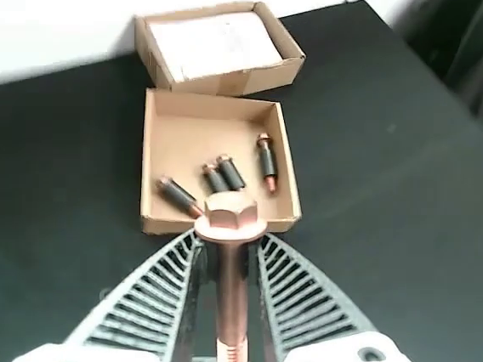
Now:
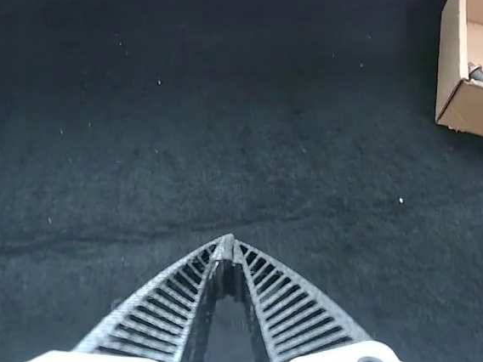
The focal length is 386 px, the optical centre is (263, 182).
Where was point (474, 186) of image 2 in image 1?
hidden
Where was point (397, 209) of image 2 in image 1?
hidden
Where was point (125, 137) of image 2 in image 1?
out of view
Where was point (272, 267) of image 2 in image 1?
on the gripper
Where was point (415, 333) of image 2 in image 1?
out of view
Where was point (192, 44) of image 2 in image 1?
out of view
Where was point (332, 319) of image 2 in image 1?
on the gripper
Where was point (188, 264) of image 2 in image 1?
on the gripper
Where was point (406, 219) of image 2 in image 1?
out of view
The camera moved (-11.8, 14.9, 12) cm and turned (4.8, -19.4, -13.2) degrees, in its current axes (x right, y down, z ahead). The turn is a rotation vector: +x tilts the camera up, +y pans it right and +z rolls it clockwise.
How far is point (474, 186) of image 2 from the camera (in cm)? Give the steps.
Same point in image 1: hidden, so can't triangulate
Depth: about 23.9 cm
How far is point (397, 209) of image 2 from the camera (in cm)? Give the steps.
Same point in image 1: hidden, so can't triangulate
Depth: about 22.4 cm
